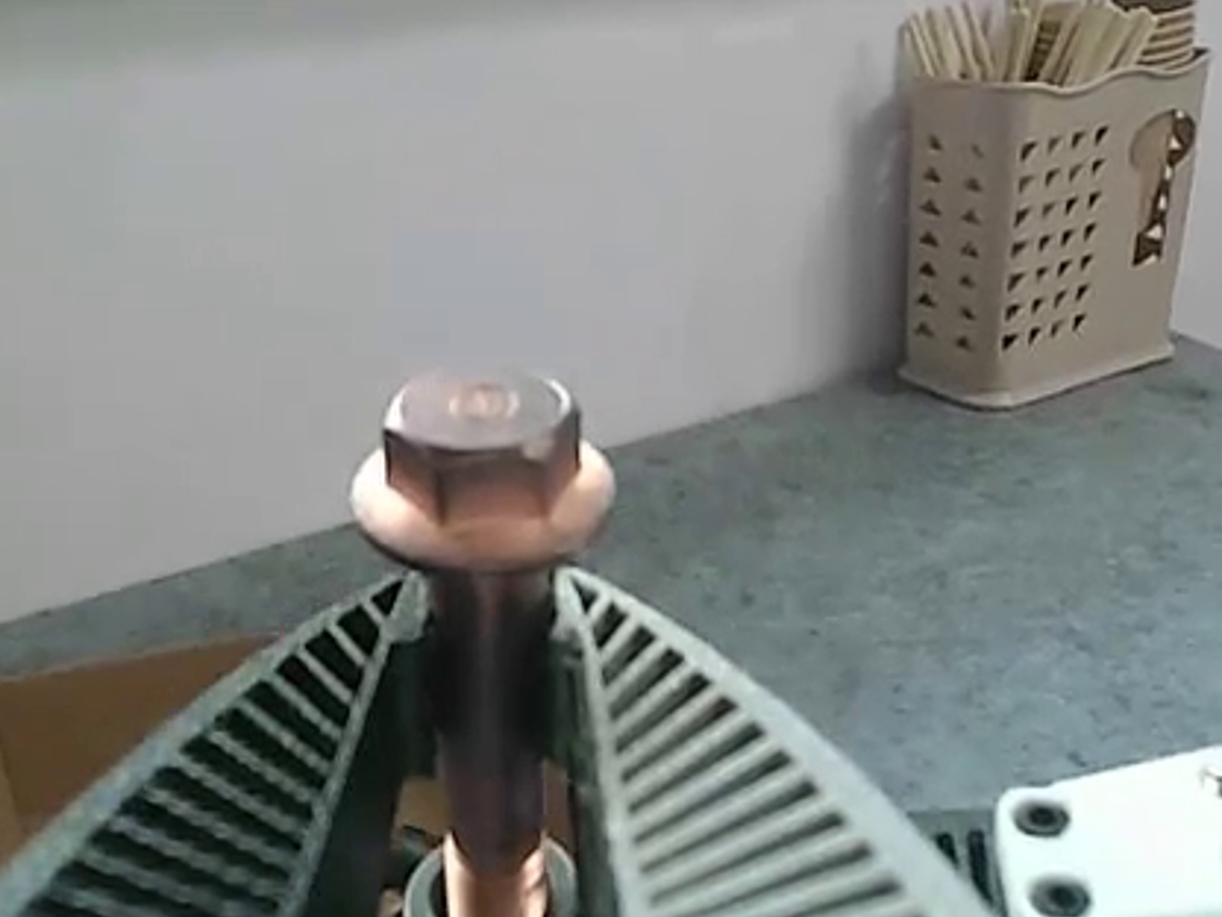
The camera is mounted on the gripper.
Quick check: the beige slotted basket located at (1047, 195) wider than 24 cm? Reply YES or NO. NO
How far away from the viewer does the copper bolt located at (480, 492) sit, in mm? 104 mm
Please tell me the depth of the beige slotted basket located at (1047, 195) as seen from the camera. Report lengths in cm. 59.1 cm
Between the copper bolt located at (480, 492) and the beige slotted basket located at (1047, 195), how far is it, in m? 0.554 m
